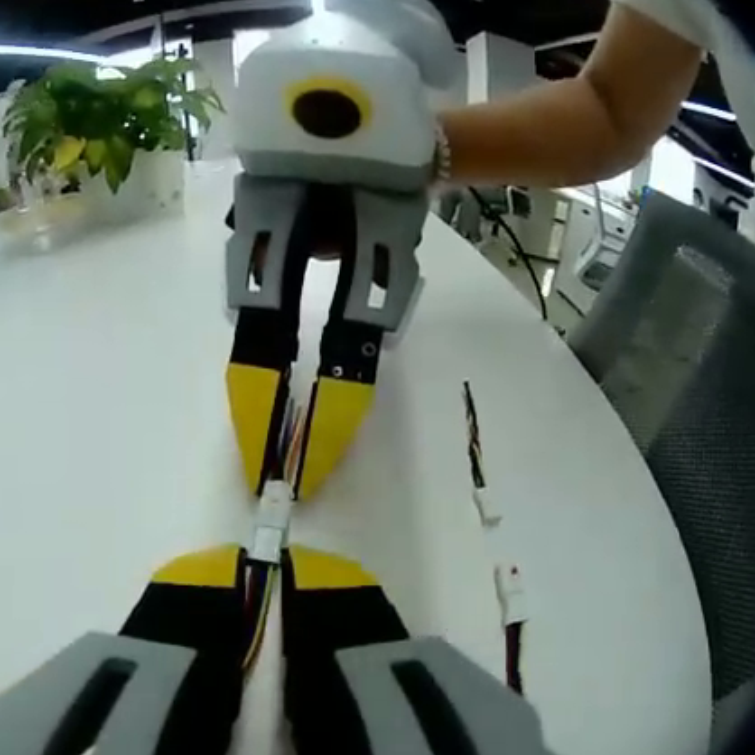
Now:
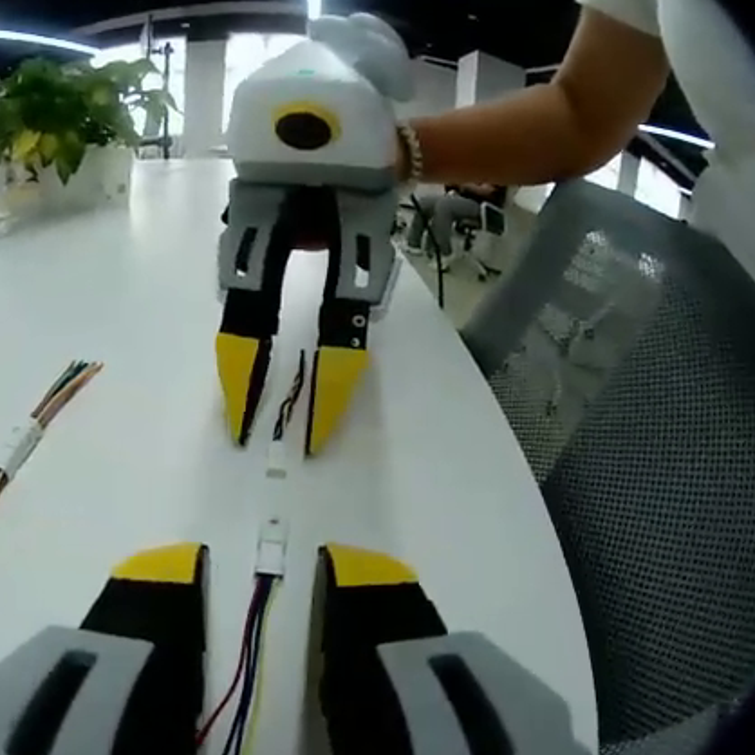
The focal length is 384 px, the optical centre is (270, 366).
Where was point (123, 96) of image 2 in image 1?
[170, 96]
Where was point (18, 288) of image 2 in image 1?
[95, 314]
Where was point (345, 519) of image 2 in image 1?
[545, 550]
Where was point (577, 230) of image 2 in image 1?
[666, 248]
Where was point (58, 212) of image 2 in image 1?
[106, 223]
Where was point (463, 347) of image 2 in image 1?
[571, 362]
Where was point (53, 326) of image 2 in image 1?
[163, 363]
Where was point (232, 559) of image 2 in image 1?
[473, 611]
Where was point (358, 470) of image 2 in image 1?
[541, 502]
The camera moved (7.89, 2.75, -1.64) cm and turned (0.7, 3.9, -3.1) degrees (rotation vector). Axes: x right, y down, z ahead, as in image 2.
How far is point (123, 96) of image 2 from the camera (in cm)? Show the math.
Same point in image 1: (170, 96)
Lens distortion: too large to triangulate
Depth by eye ~ 49.6 cm
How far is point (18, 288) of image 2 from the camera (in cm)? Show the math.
Same point in image 1: (95, 314)
Lens distortion: too large to triangulate
Depth by eye ~ 31.8 cm
